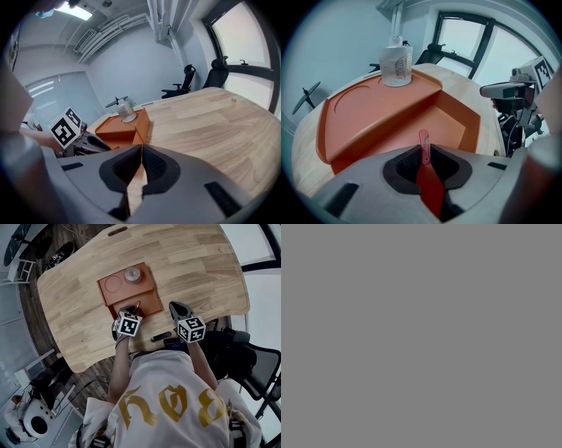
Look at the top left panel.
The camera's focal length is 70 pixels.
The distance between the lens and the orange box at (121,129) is 237 mm.
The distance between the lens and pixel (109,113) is 2193 mm.
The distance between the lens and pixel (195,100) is 344 mm.
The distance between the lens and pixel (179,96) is 499 mm.
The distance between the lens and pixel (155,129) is 274 mm.
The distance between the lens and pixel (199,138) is 154 mm.
